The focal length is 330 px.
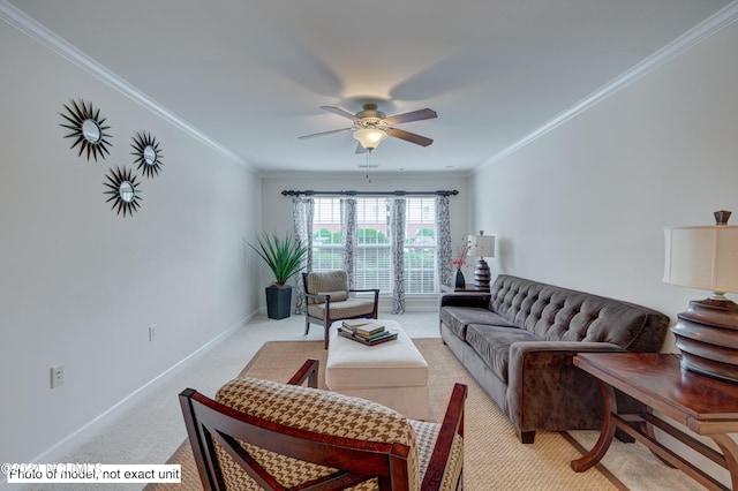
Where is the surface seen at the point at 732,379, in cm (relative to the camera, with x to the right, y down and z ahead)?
(153, 57, 140)

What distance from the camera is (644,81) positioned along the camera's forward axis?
2.24 m

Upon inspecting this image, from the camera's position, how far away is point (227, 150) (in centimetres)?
430

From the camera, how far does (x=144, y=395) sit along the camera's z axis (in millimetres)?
2688

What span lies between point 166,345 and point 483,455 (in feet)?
9.05

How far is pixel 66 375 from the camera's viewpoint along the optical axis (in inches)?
79.4

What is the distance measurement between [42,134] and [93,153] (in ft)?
1.16

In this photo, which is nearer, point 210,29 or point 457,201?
point 210,29

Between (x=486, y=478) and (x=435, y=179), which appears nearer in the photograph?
(x=486, y=478)

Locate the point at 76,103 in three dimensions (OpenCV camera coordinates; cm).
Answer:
(-185, -90, 210)

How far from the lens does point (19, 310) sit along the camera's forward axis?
175 centimetres

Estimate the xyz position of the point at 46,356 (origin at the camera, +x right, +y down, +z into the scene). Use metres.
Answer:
(-1.84, 0.64, 1.90)

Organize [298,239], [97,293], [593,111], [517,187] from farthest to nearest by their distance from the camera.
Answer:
[298,239], [517,187], [593,111], [97,293]

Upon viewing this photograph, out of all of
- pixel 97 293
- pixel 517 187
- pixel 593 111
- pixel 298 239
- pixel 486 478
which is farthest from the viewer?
pixel 298 239

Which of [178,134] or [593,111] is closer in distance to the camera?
[593,111]

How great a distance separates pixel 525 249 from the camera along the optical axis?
3.90m

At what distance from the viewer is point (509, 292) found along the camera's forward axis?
3.68 m

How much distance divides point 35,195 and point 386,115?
98.5 inches

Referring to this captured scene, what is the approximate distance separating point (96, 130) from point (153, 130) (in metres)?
0.67

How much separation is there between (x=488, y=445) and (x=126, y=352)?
2661 millimetres

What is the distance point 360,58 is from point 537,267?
110 inches

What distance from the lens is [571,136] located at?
302 centimetres

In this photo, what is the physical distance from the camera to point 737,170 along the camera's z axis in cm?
170
